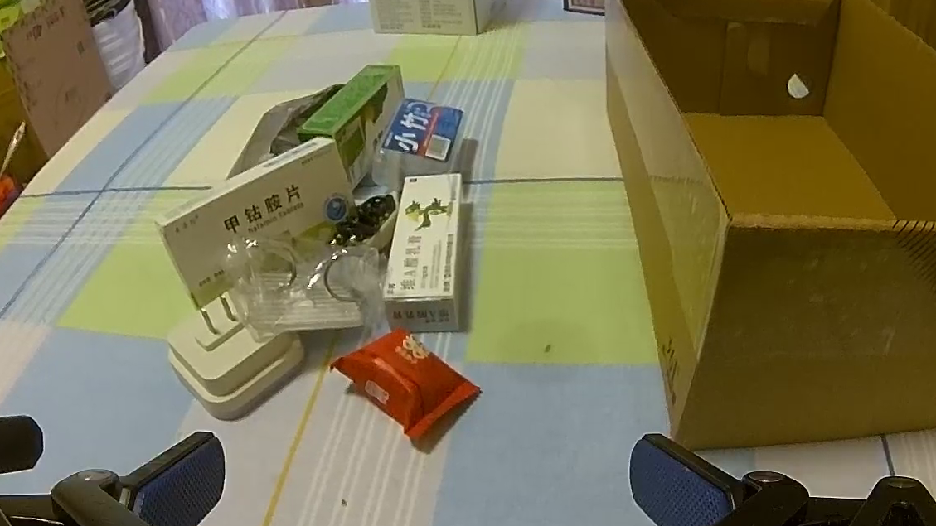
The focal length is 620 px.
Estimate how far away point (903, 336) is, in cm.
19.7
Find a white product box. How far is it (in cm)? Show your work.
Pixel: (422, 282)
Edges: (390, 251), (459, 253)
Size in the image = sqrt((459 - 390)^2 + (253 - 251)^2) = 69 px
Real size: about 4.0 cm
Depth = focal length * real size / size in the image = 620 * 4.0 / 69 = 35.9 cm
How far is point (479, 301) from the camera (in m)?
0.359
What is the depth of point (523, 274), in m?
0.371
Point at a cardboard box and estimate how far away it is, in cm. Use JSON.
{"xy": [865, 253], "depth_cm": 17.6}
